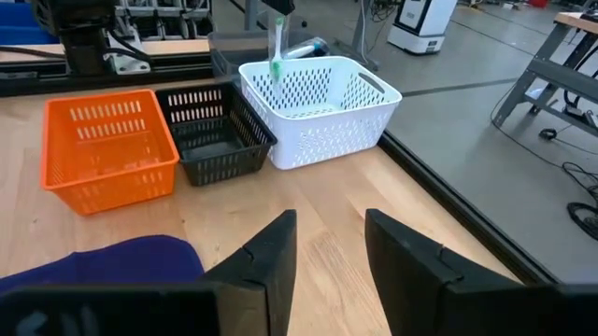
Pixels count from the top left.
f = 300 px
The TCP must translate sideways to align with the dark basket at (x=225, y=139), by one hundred seventeen millimetres to the left.
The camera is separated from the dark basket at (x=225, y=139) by four hundred twenty-six millimetres.
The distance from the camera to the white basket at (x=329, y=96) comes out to five hundred twenty millimetres.
